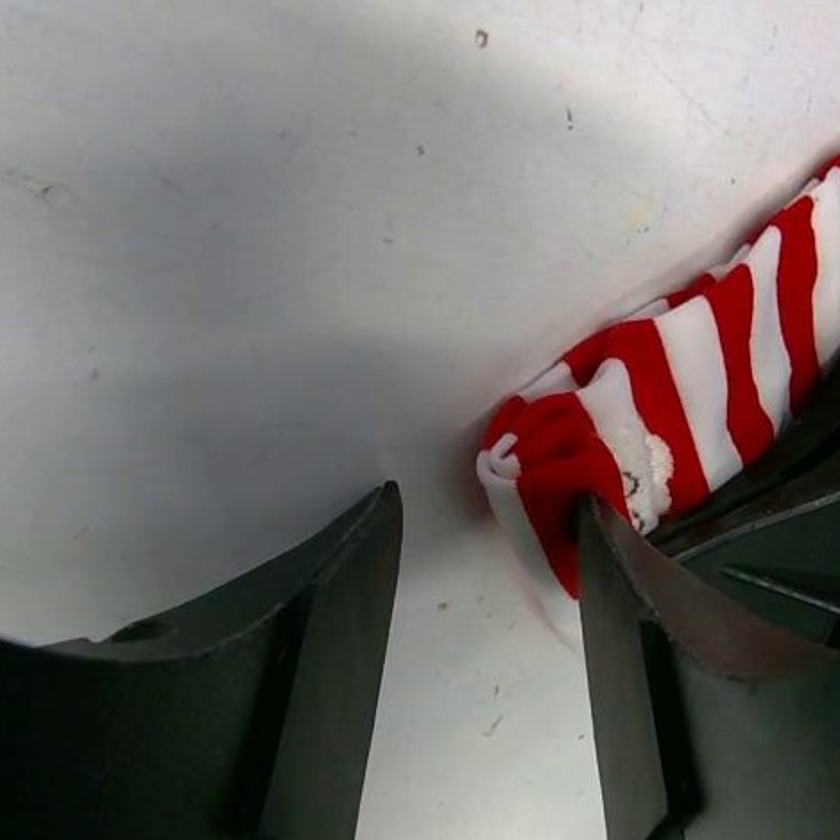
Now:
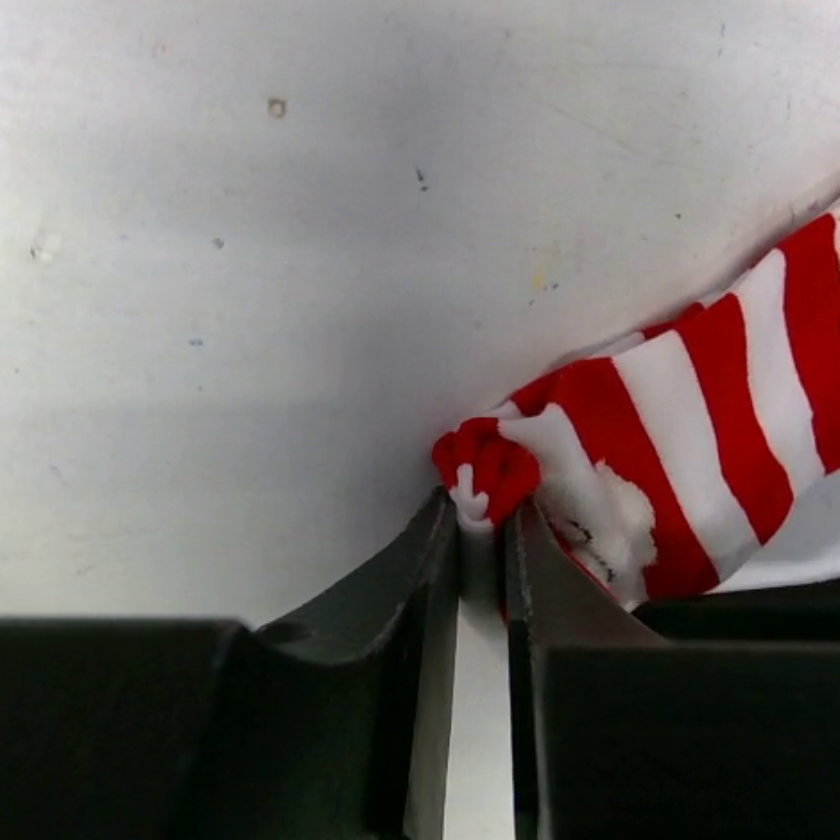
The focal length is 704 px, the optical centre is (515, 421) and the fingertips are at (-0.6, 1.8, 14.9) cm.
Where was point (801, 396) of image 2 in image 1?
[784, 357]
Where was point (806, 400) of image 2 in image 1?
[788, 360]
